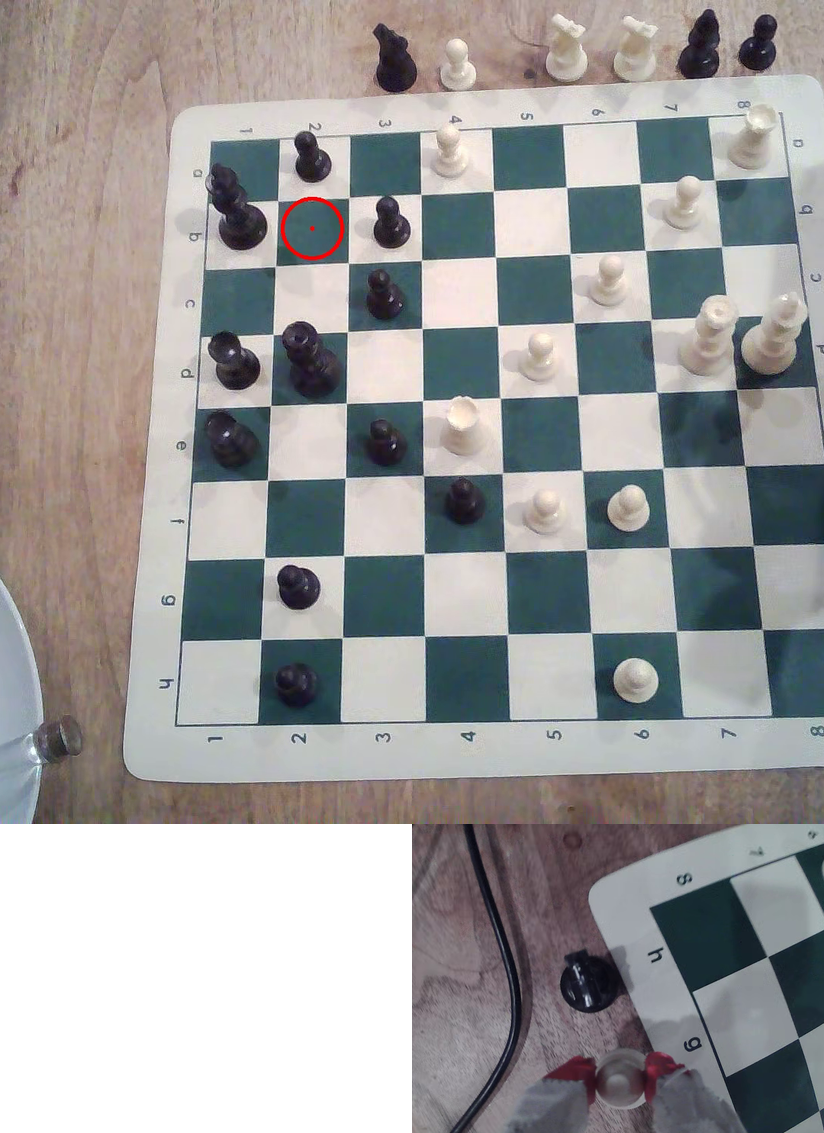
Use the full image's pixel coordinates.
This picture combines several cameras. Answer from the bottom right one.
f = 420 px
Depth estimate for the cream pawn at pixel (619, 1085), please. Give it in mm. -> ~120 mm
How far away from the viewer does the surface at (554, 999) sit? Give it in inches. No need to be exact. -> ~6 in
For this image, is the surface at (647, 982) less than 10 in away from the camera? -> yep
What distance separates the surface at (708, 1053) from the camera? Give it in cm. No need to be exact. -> ~16 cm
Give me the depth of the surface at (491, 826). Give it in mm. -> ~165 mm
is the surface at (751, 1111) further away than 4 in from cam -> yep
